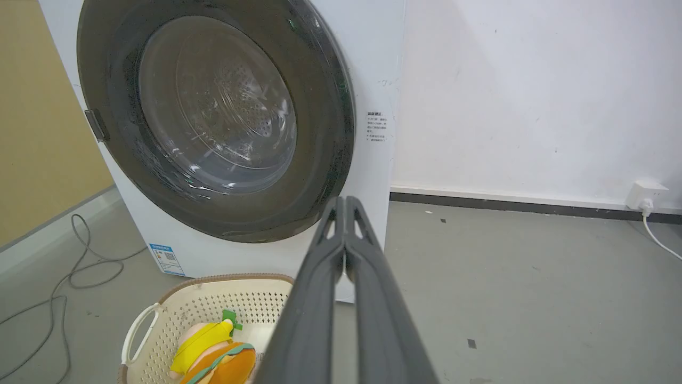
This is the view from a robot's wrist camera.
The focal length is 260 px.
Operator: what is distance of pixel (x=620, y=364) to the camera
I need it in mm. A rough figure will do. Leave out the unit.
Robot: 509
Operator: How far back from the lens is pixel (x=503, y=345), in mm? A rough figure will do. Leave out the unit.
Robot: 568
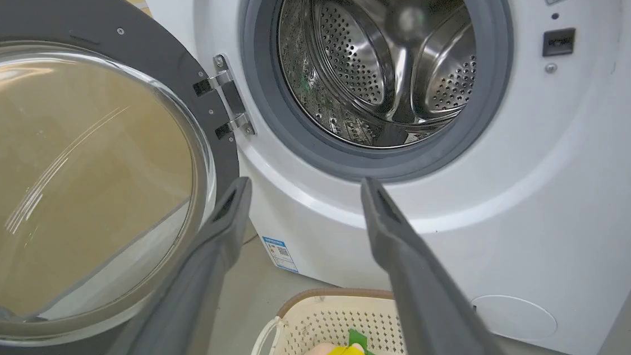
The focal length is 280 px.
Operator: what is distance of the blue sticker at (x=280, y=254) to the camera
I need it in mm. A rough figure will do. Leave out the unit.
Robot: 662
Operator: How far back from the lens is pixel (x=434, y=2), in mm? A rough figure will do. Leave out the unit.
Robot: 548
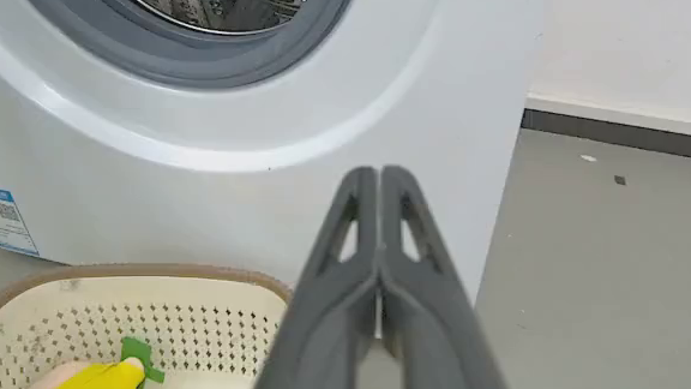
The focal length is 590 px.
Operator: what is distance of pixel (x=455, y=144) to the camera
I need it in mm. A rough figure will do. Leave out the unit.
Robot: 469
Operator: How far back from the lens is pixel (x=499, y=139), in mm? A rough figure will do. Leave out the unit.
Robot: 456
